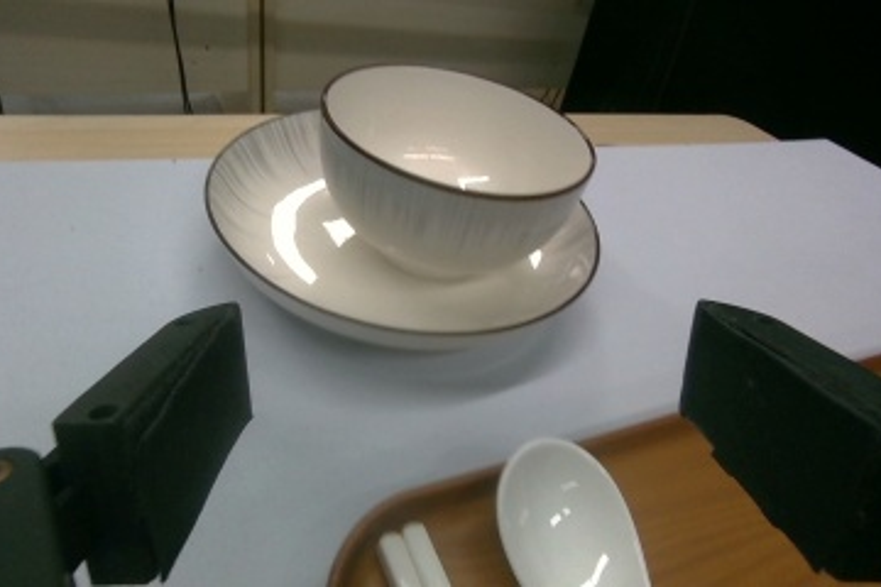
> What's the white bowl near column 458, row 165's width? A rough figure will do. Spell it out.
Ten centimetres.
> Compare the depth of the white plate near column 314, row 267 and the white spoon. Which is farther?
The white plate.
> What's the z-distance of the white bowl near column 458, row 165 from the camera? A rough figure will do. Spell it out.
Twenty-seven centimetres.
